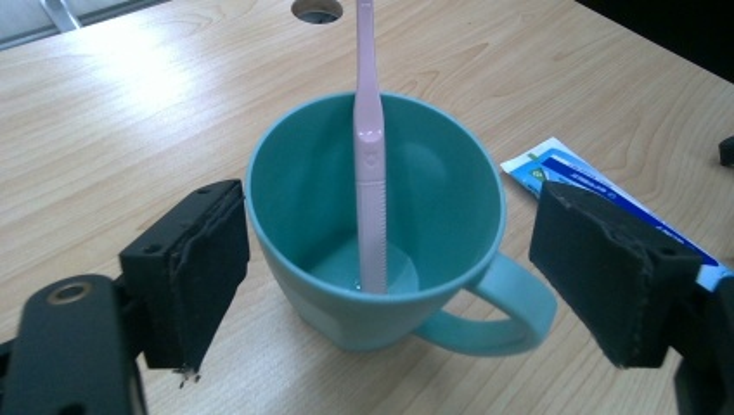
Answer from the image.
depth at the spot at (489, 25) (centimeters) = 36.7
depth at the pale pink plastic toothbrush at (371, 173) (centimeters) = 15.2
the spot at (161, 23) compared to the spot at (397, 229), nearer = spot at (397, 229)
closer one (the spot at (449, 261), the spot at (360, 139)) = spot at (360, 139)
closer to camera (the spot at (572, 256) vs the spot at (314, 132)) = spot at (572, 256)
